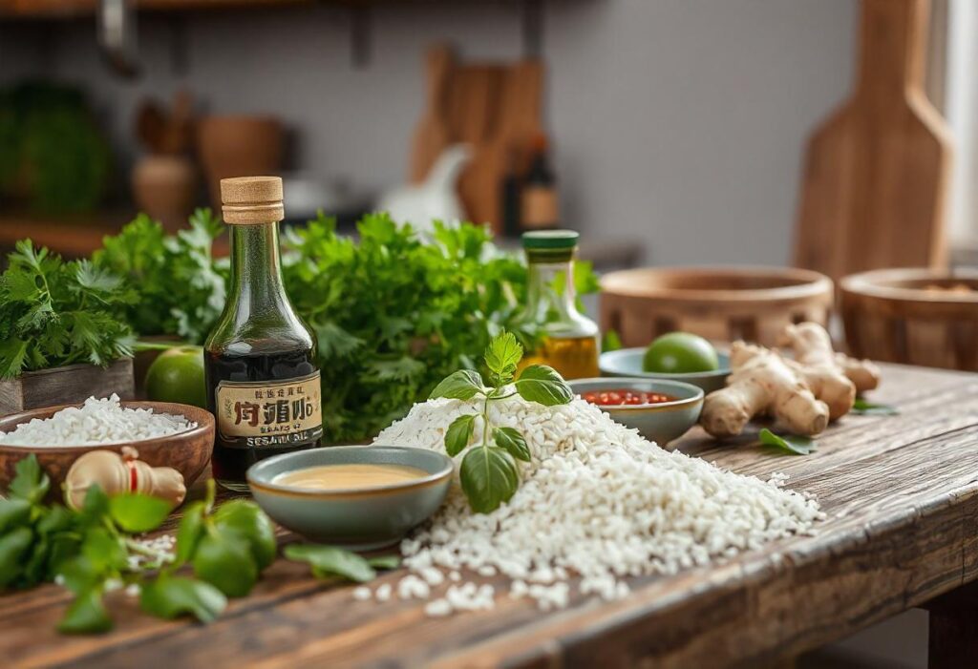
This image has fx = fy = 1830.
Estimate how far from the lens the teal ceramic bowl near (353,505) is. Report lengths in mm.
1037 millimeters

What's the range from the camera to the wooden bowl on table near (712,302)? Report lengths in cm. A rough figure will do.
160 centimeters

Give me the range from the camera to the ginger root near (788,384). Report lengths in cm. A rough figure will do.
133 centimeters

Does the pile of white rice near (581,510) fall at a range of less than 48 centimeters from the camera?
No

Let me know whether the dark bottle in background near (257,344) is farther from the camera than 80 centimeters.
Yes

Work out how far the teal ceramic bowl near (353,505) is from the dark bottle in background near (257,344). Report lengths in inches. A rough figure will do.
7 inches

